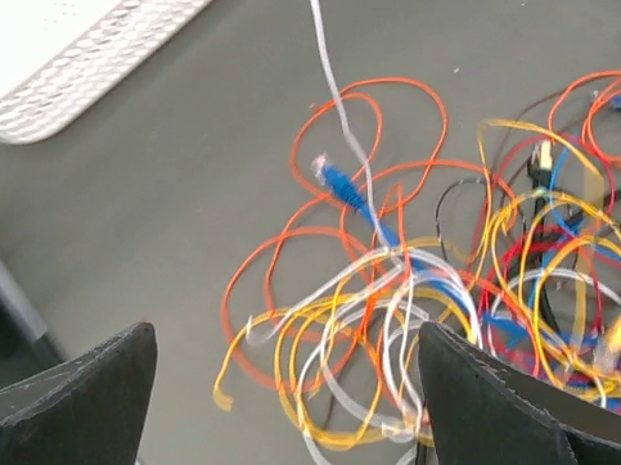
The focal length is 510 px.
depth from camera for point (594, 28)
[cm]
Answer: 41.0
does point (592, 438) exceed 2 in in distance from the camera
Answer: yes
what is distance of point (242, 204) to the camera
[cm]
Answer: 39.4
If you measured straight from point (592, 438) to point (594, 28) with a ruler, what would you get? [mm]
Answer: 432
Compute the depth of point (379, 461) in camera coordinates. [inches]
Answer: 12.3
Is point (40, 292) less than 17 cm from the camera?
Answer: no
